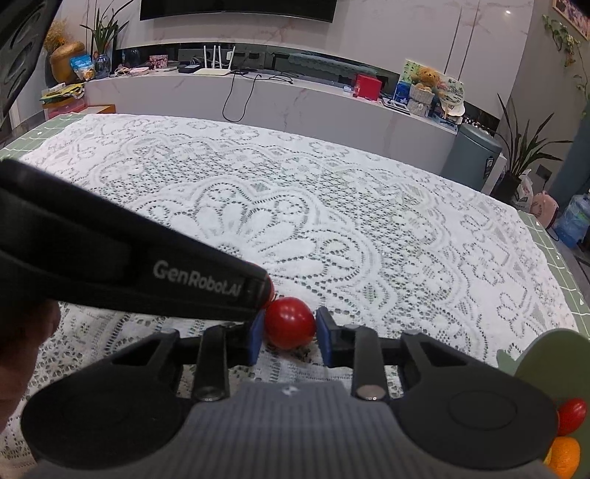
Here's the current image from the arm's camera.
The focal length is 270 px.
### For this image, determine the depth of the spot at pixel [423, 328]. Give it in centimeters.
18.7 cm

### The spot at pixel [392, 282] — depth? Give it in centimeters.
21.8 cm

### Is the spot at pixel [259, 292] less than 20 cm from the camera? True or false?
true

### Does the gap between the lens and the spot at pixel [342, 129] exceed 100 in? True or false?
false

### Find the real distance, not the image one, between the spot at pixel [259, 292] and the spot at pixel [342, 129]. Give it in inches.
56.0 in

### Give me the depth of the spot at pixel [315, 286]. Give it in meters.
0.203 m

